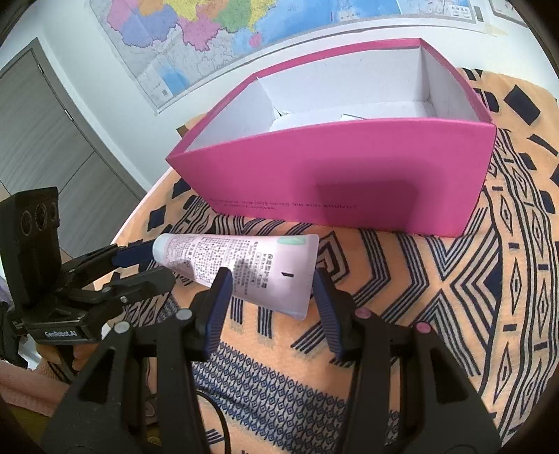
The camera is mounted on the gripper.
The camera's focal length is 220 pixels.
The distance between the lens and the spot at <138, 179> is 126 cm.
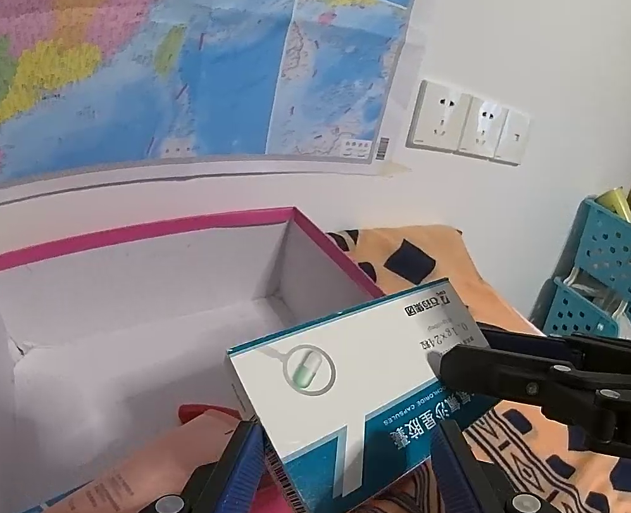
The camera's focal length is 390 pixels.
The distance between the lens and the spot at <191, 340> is 34 cm.
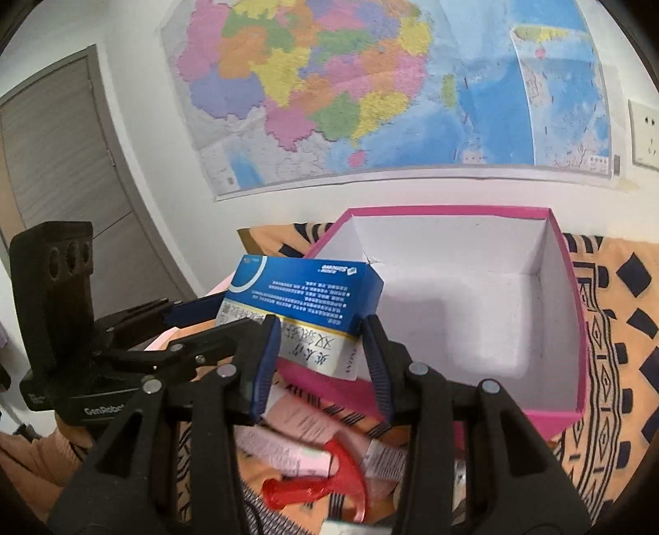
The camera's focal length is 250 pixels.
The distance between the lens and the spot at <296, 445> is 18 cm.
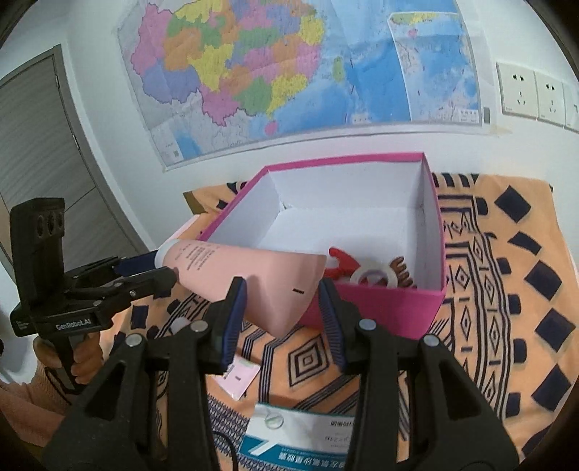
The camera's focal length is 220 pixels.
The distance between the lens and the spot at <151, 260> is 20 cm.
